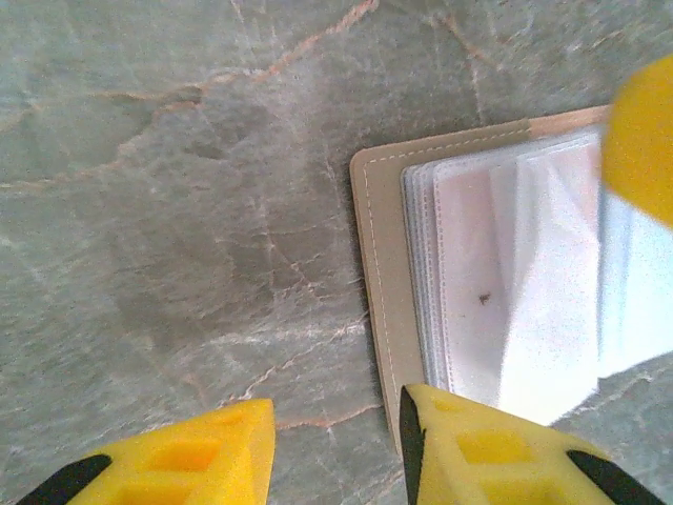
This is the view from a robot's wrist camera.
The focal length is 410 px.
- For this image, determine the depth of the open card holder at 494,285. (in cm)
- I'd estimate 13.4 cm.
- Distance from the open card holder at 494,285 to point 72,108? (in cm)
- Around 12.8 cm.
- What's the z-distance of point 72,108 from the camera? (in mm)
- Maybe 96 mm.
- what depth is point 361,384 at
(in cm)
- That's 13.8 cm.
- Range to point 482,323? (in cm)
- Its depth is about 13.7 cm.
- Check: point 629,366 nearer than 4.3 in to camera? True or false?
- false
